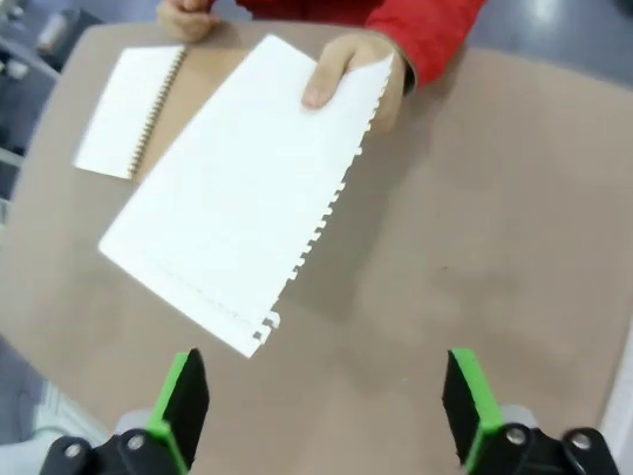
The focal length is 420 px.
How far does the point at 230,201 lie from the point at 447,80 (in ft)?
0.968

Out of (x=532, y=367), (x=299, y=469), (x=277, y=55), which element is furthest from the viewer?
(x=299, y=469)

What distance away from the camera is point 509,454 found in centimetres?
7.9

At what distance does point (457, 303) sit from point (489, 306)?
3.0 centimetres

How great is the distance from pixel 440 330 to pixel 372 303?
71 mm

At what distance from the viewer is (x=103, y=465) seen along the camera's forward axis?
0.085 m

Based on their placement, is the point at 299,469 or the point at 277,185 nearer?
the point at 277,185

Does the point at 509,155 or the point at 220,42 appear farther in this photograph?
the point at 220,42

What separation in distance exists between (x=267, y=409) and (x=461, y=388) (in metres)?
0.348

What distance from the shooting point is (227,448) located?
0.426 metres

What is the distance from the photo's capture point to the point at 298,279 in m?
0.438

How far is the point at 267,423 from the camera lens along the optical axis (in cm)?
41.7

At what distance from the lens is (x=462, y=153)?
1.337ft

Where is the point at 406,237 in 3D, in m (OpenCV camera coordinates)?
(0.087, 0.000, 0.409)

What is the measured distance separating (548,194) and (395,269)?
169mm

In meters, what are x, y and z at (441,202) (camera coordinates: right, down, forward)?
(0.122, -0.035, 0.405)

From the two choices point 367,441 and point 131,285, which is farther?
point 131,285

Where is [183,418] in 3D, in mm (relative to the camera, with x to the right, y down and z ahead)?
(-38, 51, 111)

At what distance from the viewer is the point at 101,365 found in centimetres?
50.8

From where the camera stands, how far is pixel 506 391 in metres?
0.347

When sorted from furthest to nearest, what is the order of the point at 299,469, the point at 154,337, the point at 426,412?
the point at 154,337, the point at 299,469, the point at 426,412

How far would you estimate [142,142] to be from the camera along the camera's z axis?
54.5 centimetres

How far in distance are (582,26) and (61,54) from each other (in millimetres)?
2190
